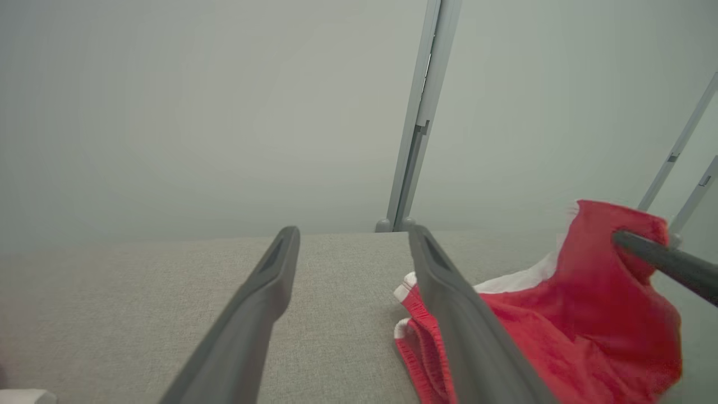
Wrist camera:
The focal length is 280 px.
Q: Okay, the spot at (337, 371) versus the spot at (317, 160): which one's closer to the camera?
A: the spot at (337, 371)
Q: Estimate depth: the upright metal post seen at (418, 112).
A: 0.641 metres
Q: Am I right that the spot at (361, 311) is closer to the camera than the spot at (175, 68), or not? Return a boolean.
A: true
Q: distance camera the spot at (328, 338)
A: 0.235 metres
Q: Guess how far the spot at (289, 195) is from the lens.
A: 0.637 metres
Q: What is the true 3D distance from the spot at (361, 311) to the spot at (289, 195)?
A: 0.427 metres
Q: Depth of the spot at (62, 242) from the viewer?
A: 0.539 metres
